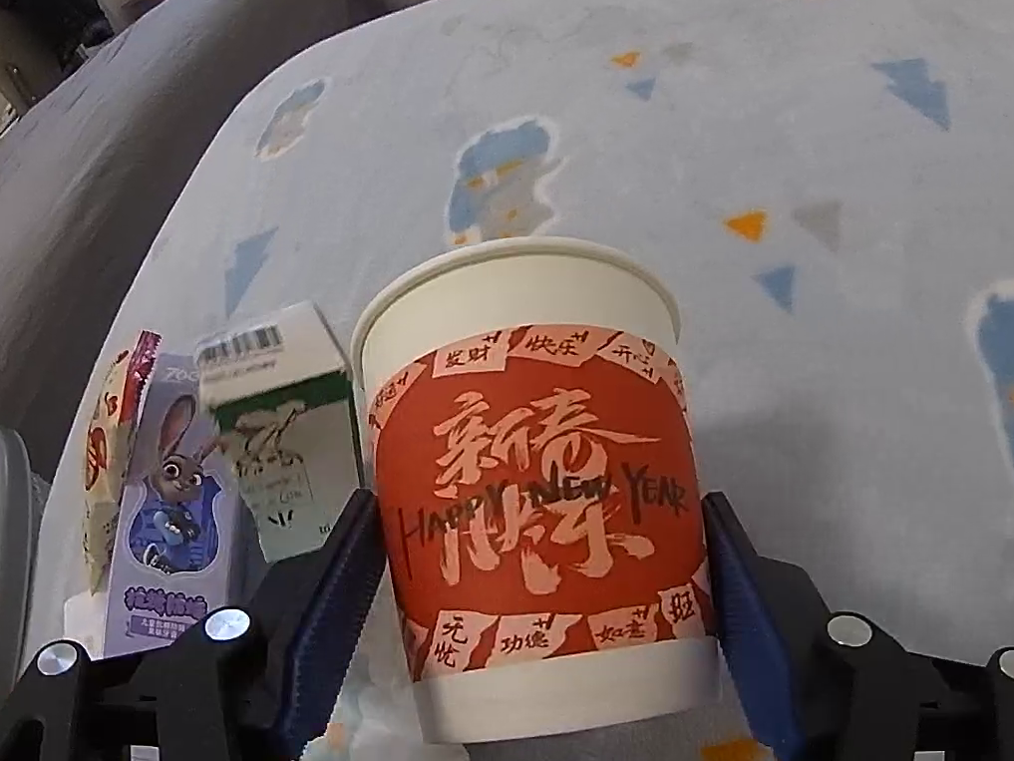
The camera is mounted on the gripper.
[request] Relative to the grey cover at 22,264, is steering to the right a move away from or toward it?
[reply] away from
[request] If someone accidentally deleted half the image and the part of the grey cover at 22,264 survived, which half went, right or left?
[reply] right
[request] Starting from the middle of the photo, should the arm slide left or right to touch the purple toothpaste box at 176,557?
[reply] left
